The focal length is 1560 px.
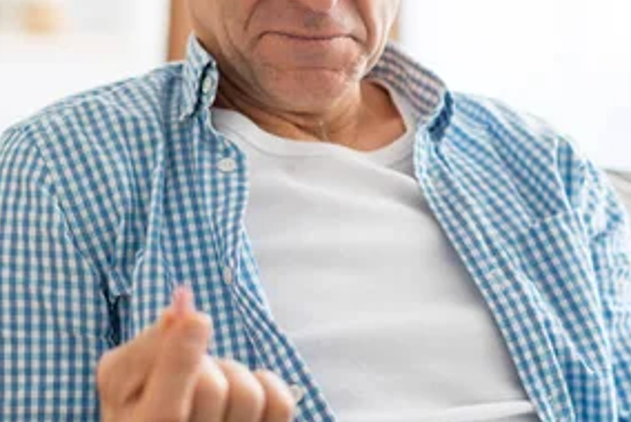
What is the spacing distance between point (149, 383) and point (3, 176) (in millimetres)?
476

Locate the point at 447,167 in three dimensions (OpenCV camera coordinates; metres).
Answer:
(0.14, -0.04, 1.61)

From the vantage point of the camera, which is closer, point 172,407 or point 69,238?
point 172,407

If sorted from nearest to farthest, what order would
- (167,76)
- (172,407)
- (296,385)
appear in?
(172,407) → (296,385) → (167,76)

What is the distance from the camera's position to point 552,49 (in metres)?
3.37

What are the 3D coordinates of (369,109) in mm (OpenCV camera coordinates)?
(60, -111, 1713)

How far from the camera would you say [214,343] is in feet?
4.56

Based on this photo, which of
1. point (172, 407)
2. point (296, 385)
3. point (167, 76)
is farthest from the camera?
point (167, 76)

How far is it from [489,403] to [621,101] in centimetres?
190

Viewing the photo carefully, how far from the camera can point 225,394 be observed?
38.7 inches

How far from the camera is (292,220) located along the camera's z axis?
59.1 inches

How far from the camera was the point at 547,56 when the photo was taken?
339cm

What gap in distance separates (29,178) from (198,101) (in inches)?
8.5

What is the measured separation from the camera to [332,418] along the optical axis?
1.34 m

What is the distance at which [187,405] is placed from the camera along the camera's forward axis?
970mm

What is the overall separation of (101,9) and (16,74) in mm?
1094

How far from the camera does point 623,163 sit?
10.7 feet

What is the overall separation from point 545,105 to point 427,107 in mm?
1784

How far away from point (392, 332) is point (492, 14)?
6.93 ft

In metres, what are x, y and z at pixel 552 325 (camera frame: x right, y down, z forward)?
(0.23, 0.11, 1.52)

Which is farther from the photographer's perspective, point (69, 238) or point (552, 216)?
point (552, 216)

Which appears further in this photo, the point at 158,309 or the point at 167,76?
the point at 167,76

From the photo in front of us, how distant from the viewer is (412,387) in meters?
1.44
